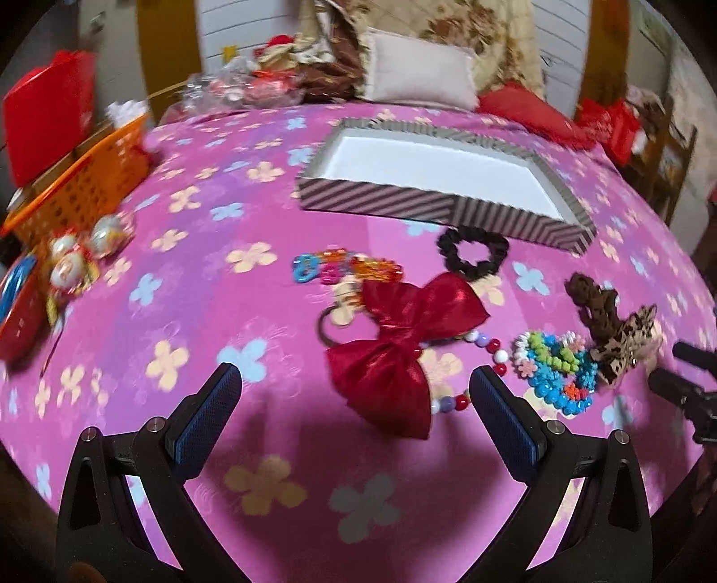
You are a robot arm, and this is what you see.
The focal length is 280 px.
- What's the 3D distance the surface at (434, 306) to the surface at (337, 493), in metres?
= 0.123
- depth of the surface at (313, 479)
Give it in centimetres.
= 12.2
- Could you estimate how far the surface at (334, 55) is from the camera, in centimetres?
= 68.8
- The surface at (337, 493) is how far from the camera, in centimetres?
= 11.7
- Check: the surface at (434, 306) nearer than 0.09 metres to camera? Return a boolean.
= False
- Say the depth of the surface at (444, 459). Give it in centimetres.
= 12.7
